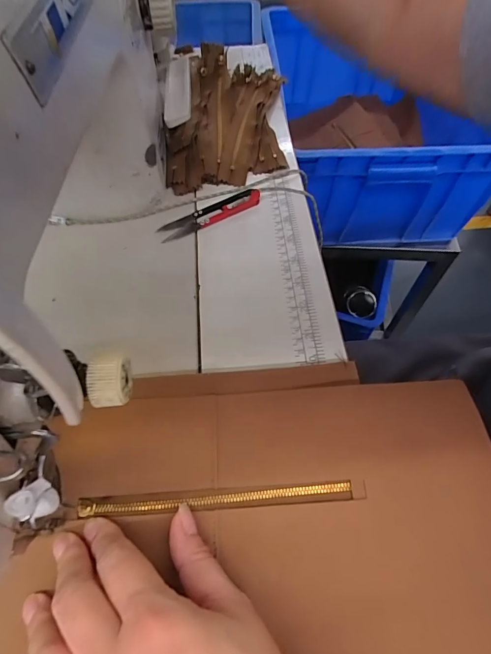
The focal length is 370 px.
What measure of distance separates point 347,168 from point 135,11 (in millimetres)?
337

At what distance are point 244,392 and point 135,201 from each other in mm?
209

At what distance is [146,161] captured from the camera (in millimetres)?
326

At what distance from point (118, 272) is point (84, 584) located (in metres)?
0.231

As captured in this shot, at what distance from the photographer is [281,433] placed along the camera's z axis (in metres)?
0.249

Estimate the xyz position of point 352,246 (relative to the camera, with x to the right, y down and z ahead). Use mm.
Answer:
(199, -150, 695)

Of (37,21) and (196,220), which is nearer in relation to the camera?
(37,21)

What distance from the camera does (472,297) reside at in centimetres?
111.3

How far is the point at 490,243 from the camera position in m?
1.240

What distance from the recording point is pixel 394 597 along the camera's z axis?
20.6cm

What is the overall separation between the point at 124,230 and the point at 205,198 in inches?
3.40

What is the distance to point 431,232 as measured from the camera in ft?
2.224

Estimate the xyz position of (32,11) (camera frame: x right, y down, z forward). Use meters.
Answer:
(-0.082, -0.121, 0.143)

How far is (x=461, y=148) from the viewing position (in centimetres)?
52.9

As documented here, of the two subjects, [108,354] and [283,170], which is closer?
[108,354]

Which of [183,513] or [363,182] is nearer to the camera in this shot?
[183,513]

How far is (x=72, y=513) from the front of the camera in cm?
22.4

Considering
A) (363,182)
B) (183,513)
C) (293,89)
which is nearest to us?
(183,513)

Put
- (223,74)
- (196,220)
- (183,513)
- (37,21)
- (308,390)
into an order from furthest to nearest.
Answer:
(223,74)
(196,220)
(308,390)
(183,513)
(37,21)

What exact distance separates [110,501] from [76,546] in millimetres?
28

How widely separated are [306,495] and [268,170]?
314 millimetres

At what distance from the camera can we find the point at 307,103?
942 millimetres

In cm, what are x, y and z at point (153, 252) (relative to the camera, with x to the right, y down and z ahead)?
(-8.4, -6.9, 34.2)
